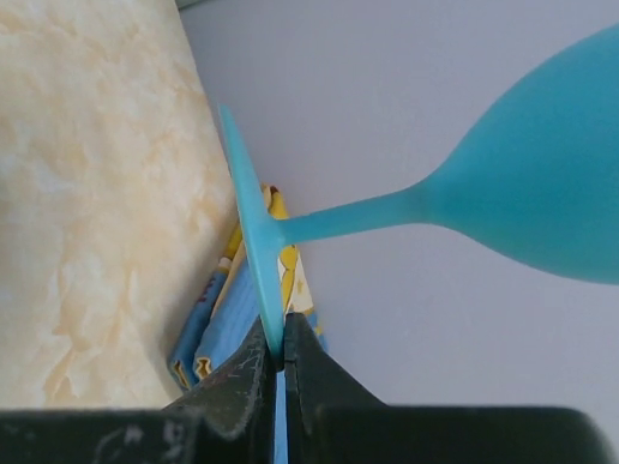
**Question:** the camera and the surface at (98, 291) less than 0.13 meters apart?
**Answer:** No

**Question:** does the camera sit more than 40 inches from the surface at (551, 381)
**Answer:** No

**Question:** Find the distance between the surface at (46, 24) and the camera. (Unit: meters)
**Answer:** 0.203 meters from the camera.

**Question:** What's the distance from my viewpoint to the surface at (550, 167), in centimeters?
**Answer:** It's 12.0 centimeters away.

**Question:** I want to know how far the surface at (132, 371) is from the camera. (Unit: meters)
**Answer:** Around 0.207 meters.

